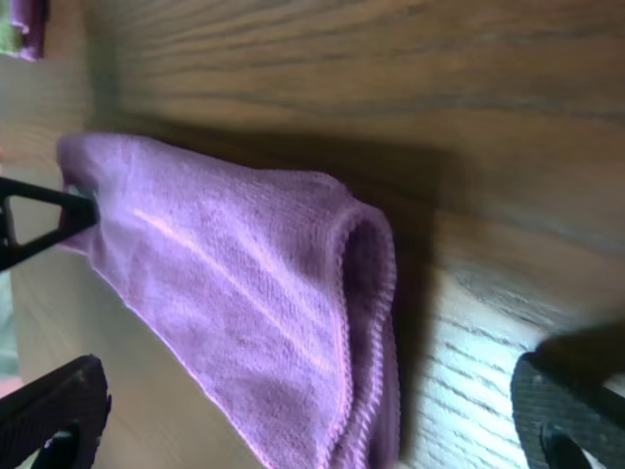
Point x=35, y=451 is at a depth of 7.2 cm.
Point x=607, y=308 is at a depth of 8.3 cm.
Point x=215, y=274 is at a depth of 17.7 cm.
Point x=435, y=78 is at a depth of 10.5 cm.
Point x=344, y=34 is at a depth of 12.5 cm.
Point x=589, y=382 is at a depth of 7.7 cm.
